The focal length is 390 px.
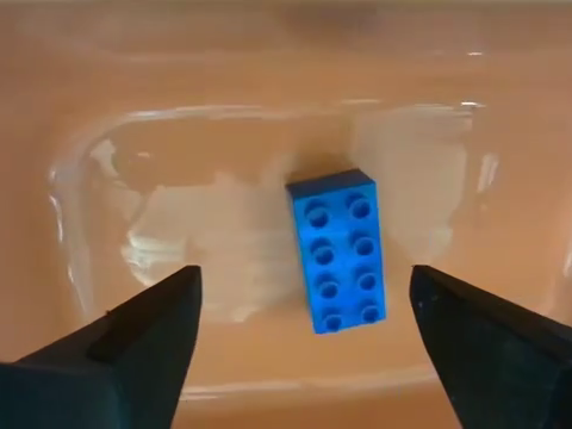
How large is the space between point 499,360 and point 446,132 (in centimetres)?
12.4

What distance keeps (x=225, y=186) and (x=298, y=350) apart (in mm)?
97

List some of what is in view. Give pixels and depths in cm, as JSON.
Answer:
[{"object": "blue block", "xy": [335, 249], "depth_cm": 16.3}]

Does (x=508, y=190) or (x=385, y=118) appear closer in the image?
(x=385, y=118)

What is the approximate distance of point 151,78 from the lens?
5.56 inches

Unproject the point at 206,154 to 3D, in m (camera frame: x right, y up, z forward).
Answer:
(-0.033, 0.025, 0.158)

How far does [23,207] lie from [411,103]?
0.532 feet

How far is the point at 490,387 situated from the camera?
74 mm

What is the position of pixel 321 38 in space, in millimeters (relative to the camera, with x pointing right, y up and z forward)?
(13, 66, 146)

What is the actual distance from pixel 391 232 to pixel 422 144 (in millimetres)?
43

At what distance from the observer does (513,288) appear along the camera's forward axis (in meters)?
0.213

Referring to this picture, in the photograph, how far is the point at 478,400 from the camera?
7.7cm

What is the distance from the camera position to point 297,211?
155mm

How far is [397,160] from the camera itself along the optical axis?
0.175 meters

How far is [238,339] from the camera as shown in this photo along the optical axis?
19.3 centimetres

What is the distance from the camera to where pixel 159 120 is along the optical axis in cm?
15.0

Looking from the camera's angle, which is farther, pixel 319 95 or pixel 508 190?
pixel 508 190

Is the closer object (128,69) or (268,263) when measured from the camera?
(128,69)
